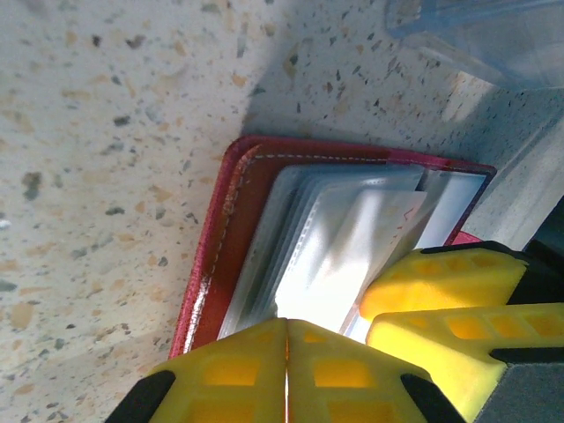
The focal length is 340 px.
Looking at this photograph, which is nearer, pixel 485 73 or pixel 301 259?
pixel 301 259

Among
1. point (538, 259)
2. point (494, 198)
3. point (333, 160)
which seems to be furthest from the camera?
point (494, 198)

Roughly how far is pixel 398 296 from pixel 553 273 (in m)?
0.061

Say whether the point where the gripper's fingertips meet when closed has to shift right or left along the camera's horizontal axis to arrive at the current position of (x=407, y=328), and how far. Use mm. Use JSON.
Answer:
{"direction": "right", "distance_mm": 39}

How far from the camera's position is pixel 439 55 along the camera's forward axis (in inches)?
3.74

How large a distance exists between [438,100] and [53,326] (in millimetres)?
117

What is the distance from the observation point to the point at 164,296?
7.7 centimetres

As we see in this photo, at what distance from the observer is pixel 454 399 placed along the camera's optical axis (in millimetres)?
99

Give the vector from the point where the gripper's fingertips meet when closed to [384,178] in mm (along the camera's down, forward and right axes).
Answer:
(-43, 1, 27)

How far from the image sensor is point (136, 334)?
3.05 inches

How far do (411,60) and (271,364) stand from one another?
80 mm

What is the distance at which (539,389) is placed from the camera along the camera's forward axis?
0.305 feet

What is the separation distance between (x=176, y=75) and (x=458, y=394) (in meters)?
0.109

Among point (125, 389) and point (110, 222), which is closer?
point (110, 222)

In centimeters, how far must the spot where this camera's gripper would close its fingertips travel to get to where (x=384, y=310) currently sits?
6.1

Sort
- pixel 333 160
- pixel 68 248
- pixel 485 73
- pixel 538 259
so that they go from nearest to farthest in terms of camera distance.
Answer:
pixel 68 248
pixel 333 160
pixel 485 73
pixel 538 259

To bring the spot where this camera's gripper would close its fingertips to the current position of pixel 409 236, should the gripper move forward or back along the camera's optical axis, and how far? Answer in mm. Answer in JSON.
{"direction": "forward", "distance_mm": 44}

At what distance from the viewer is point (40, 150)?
0.046m

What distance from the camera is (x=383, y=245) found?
0.397 ft

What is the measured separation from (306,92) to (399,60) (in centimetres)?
3.1

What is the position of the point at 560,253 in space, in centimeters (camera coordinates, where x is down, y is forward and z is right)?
(1.8, 14.3, 11.7)

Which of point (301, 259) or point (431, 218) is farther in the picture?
point (431, 218)

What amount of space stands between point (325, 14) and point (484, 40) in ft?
0.220

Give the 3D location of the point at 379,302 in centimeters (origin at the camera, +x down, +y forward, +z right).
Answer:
(3.7, 13.7, 3.9)

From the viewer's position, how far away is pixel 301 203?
0.074m

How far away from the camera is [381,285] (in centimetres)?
13.5

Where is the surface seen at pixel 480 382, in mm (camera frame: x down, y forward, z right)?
(47, 93, 55)
